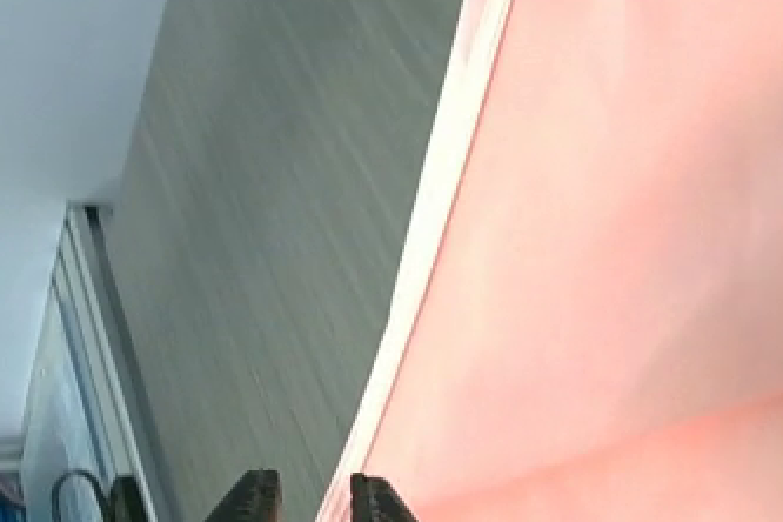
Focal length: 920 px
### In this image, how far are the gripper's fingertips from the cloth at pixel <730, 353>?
Roughly 90mm.

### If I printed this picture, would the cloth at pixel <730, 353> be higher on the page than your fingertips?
Yes.

